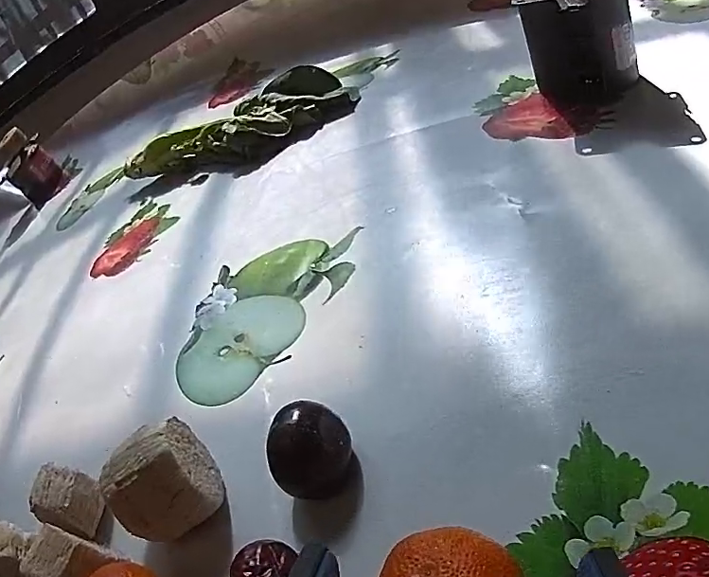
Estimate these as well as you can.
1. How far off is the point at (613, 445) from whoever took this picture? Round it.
5 in.
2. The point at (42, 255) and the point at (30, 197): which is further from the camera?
The point at (30, 197).
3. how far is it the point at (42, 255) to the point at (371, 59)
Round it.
13 in.
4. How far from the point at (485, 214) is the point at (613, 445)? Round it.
5 in.
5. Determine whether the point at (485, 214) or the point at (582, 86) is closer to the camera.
The point at (485, 214).
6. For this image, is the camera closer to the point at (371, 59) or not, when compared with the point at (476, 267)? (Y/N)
N.
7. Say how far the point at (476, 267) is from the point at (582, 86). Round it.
5 in.
